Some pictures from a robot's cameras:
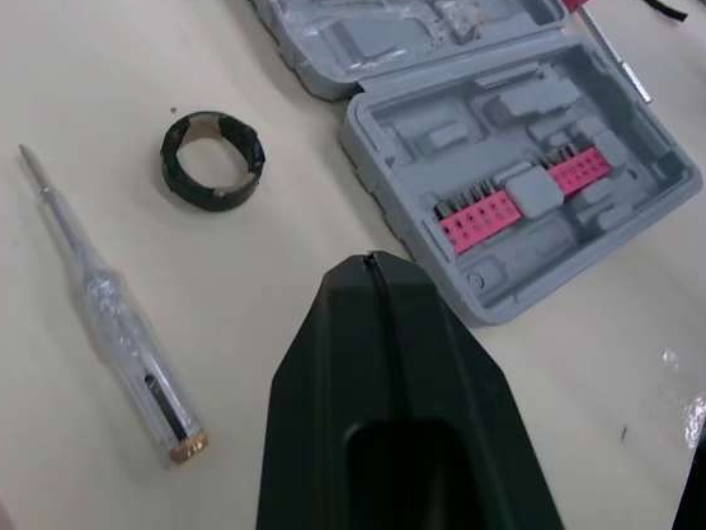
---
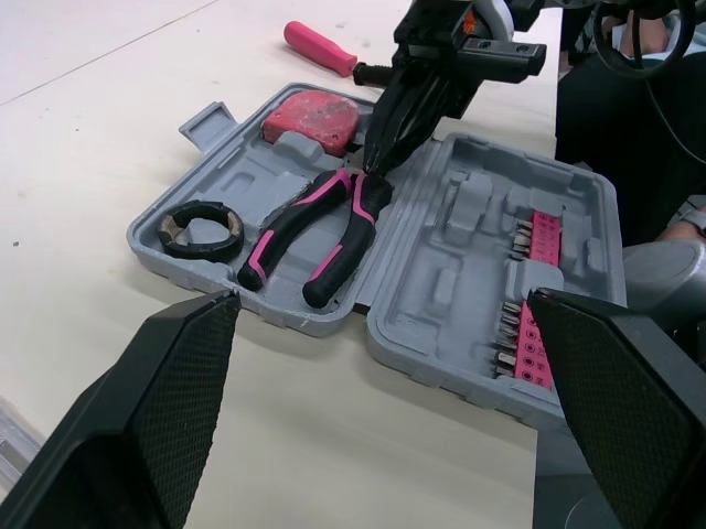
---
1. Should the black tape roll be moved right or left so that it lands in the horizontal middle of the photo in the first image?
right
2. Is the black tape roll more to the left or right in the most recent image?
left
